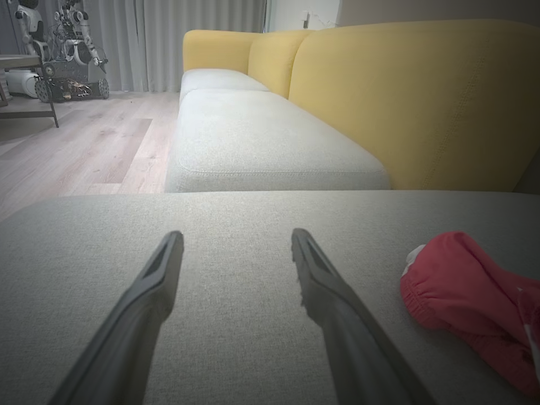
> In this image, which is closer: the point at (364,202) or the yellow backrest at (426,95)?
point at (364,202)
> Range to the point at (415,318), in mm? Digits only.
239
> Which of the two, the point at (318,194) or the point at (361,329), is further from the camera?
point at (318,194)
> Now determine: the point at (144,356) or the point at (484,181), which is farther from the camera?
point at (484,181)
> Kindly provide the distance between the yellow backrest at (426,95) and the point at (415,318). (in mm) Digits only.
630
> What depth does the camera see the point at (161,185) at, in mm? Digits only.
1232
